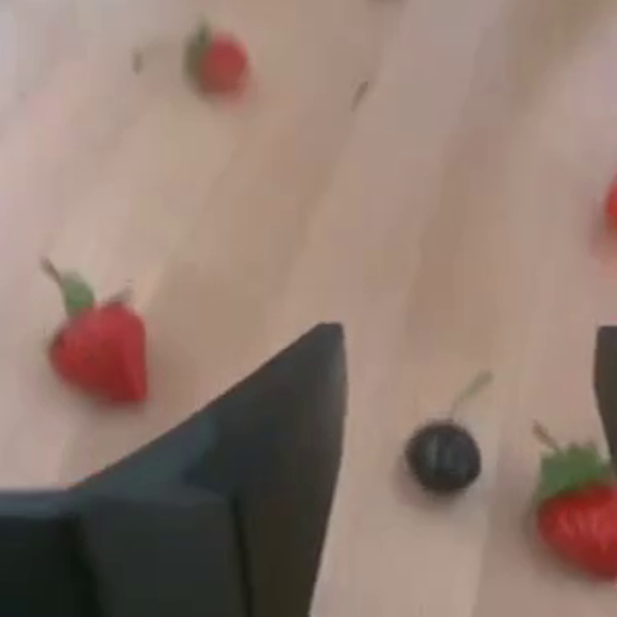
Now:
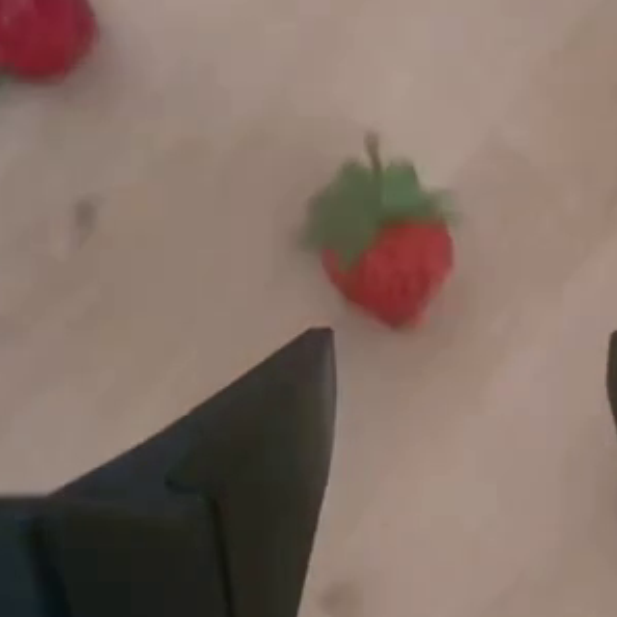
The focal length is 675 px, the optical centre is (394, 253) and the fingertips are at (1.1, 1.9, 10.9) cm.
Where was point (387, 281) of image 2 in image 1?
[87, 348]
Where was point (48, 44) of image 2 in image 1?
out of view
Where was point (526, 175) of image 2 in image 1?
[206, 278]
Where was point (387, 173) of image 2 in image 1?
[66, 282]
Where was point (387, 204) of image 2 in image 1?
[73, 301]
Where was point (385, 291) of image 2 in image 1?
[90, 358]
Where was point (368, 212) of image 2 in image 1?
[64, 314]
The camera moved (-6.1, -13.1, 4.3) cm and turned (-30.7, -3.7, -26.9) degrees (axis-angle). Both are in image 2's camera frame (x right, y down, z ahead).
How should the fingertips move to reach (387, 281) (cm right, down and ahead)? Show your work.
Same point in image 1: (87, 348)
Lens distortion: small
With the camera's turn undone = (87, 348) rotated by (30.7, 3.7, 26.9) degrees = (182, -175)
Parallax in y = -175 - 281 = -456 px
Pixels from centre = -175 - 253 = -428 px
Depth = (focal length * move down - pixels from centre * move ahead) / parallax = (675 * (-13.1) - (-428) * 4.3) / (-456) = (-8842.5 - (-1840.4)) / (-456) = -7002.1 / (-456) = 15.4 cm
Right of the camera = (x - centre x) * depth / focal length = (387 - 394) * 15.4 / 675 = -0.2 cm
Down from the camera = (y - centre y) * depth / focal length = (281 - 253) * 15.4 / 675 = 0.6 cm
Offset = (right, down, depth) - fingertips = (-0.2, 0.6, 15.4) - (1.1, 1.9, 10.9) = (-1.3, -1.3, 4.5) cm
Between the fingers? no
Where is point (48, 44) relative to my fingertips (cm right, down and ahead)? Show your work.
Same point in image 1: out of view, so can't triangulate
Depth ≈ 14.4 cm
Right of the camera = (x - centre x) * depth / focal length = (48 - 394) * 14.4 / 675 = -7.4 cm
Down from the camera = (y - centre y) * depth / focal length = (44 - 253) * 14.4 / 675 = -4.5 cm
Offset = (right, down, depth) - fingertips = (-7.4, -4.5, 14.4) - (1.1, 1.9, 10.9) = (-8.5, -6.4, 3.5) cm
Between the fingers? no
